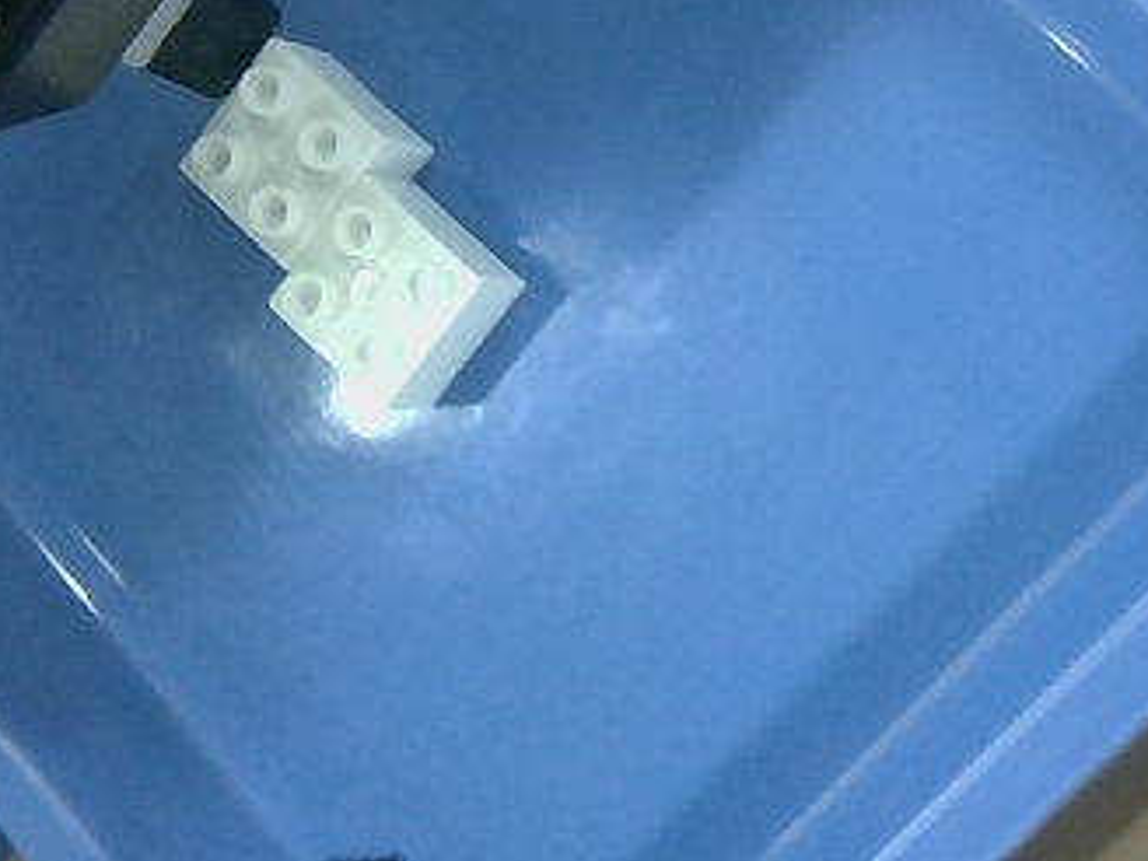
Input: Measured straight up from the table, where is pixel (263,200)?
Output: 2.2 centimetres
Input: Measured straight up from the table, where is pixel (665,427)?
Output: 0.0 centimetres
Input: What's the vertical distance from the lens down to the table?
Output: 28.9 centimetres
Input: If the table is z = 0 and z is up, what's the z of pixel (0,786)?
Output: 3.2 centimetres
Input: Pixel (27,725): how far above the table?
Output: 2.7 centimetres
